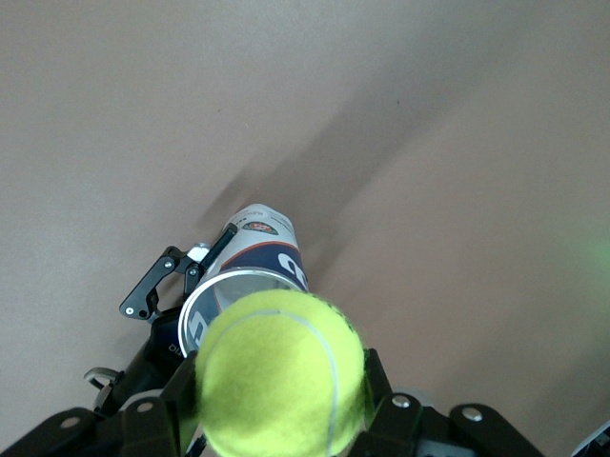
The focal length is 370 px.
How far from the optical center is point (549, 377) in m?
0.537

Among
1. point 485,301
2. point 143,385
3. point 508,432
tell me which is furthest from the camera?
point 485,301

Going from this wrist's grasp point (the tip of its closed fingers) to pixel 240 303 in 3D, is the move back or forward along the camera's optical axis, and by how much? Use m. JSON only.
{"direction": "back", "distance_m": 0.018}

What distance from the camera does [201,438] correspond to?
29.1cm

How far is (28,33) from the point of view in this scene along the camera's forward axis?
31.6 centimetres

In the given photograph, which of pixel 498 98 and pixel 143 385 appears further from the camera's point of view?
pixel 498 98

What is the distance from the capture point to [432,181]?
412mm

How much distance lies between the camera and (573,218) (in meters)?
0.455

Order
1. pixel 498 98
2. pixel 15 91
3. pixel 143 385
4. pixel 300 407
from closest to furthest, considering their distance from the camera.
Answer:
pixel 300 407
pixel 143 385
pixel 15 91
pixel 498 98

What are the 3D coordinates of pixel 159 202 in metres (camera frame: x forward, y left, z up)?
(0.377, 0.151, 0.028)

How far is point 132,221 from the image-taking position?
0.379 m

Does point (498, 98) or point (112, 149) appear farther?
point (498, 98)

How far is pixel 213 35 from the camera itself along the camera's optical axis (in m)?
0.336

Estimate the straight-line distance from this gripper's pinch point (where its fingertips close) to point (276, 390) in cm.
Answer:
4.4

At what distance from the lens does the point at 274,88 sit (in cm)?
35.8

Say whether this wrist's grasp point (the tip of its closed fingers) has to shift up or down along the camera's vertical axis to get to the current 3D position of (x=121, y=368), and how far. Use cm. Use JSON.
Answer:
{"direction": "down", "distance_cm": 10.4}

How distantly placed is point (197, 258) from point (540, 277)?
0.434 m

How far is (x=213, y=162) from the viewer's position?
0.372m

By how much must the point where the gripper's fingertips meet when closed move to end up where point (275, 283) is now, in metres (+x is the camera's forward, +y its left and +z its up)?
(0.054, 0.008, 0.028)

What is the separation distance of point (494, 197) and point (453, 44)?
0.177 m

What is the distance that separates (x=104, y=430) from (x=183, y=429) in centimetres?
2.7

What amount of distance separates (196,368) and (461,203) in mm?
372

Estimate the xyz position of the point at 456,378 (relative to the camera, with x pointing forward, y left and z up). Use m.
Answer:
(0.510, -0.207, -0.207)

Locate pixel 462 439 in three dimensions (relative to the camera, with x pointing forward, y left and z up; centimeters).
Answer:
(10.0, -4.2, -5.7)

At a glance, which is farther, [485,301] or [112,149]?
[485,301]

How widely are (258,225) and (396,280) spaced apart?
8.87 inches

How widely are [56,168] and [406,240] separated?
37.3 cm
